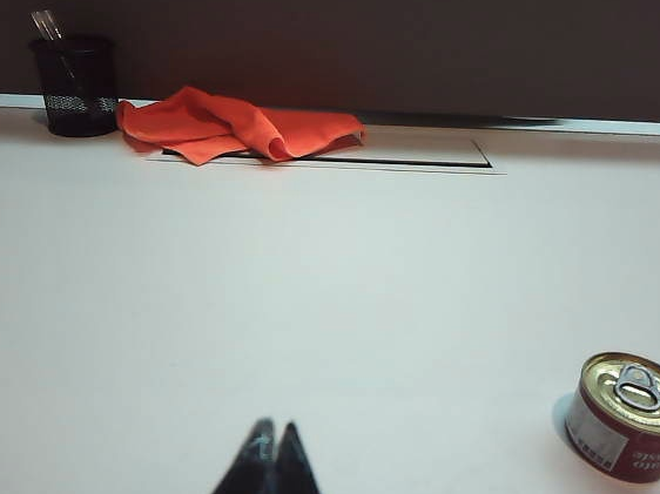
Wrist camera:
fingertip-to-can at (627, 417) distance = 222 mm
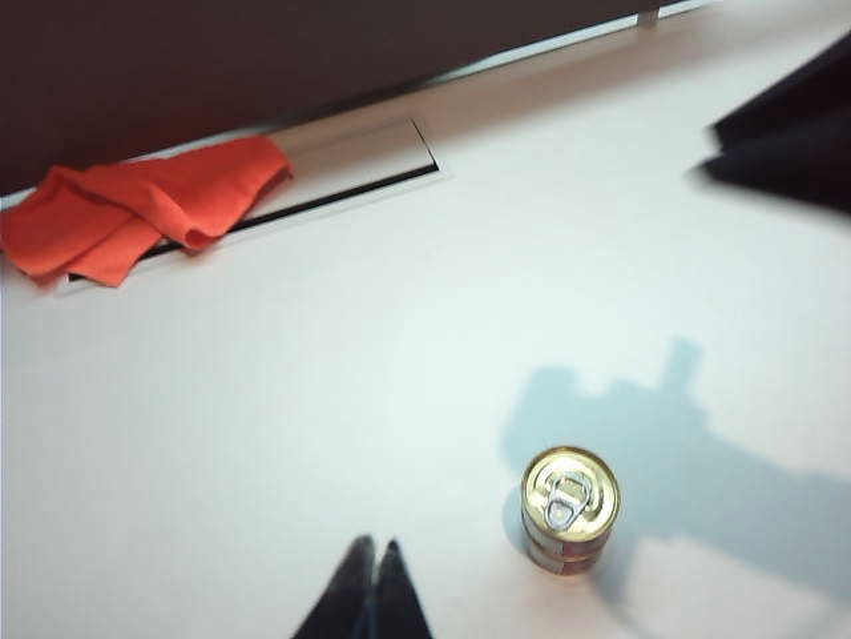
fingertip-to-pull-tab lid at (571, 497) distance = 264 mm
